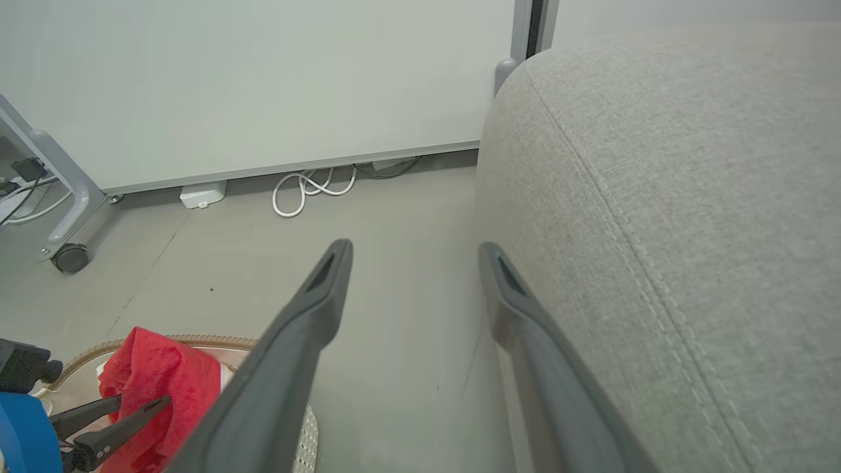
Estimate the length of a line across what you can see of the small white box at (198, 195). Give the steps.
Actual size ~ 9.9 cm
Edges: (180, 198), (224, 193)
Apparent size = sqrt((224 - 180)**2 + (198 - 193)**2) = 44 px
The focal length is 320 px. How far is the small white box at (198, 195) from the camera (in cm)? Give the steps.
Distance from the camera = focal length * actual size / apparent size = 320 * 9.9 / 44 = 72.0 cm
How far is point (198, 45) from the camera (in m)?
0.528
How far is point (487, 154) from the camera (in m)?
0.341
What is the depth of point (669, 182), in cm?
15.4
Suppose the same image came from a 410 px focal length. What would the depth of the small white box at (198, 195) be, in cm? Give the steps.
Distance from the camera = focal length * actual size / apparent size = 410 * 9.9 / 44 = 92.2 cm
